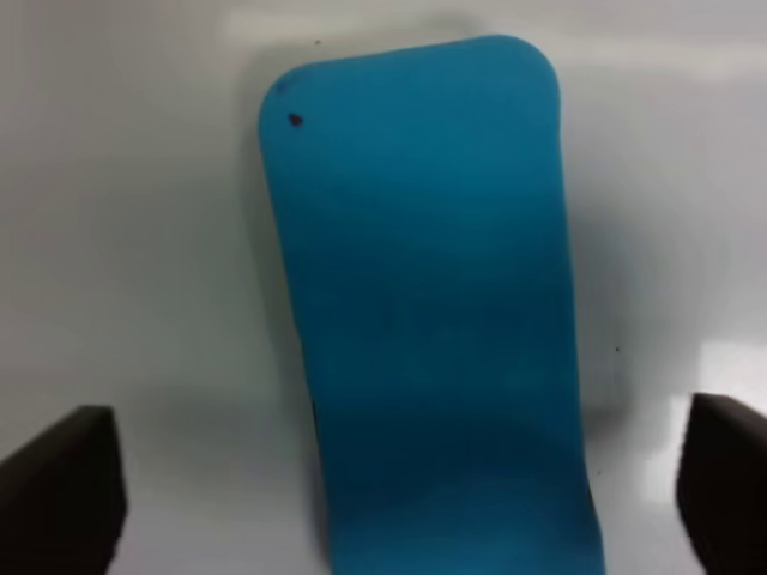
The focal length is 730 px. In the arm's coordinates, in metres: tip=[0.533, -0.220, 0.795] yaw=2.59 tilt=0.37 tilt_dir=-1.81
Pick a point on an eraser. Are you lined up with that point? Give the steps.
Eraser: at (420, 312)
Where the gripper would land: (407, 437)
Offset right in the image: about 0.002 m
Offset up in the image: about 0.025 m
Image right, in the arm's axes = (cos(yaw), sin(yaw)) = (cos(2.59), sin(2.59)) = (-0.852, 0.524)
Image up, in the arm's axes = (-sin(yaw), cos(yaw)) = (-0.524, -0.852)
Move = offset right * image right + offset up * image up = 0.002 * (-0.852, 0.524) + 0.025 * (-0.524, -0.852) = (-0.015, -0.020) m
Goal = tip + move = (0.533, -0.220) + (-0.015, -0.020) = (0.518, -0.240) m
Length of the move = sqrt((-0.015)^2 + (-0.020)^2) = 0.025 m
Lined up (within 0.02 m)? 0.025 >= 0.02, so no
